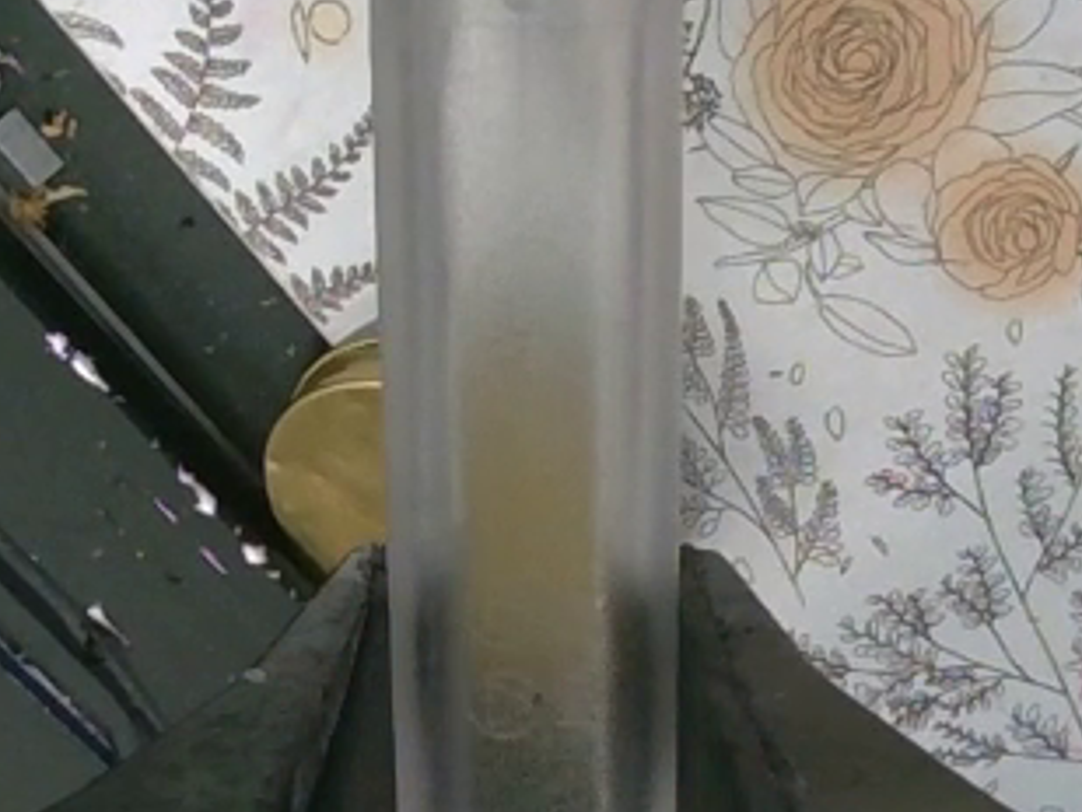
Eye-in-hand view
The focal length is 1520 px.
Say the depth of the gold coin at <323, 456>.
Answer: 0.290 m.
